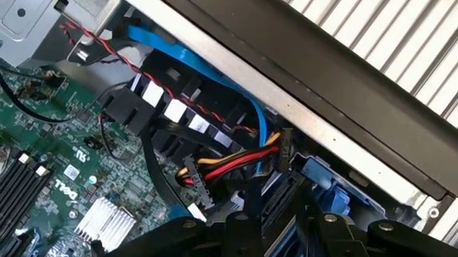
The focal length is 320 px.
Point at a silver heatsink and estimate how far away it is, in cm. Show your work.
Pixel: (107, 223)
Edges: (87, 212), (124, 238)
Apparent size = √((124 − 87)² + (238 − 212)²) = 45 px
Physical size ≈ 4.5 cm
Depth = focal length × physical size / apparent size = 320 × 4.5 / 45 = 32.0 cm
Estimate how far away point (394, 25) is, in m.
0.331
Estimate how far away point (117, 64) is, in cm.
32.3
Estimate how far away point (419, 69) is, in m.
0.332
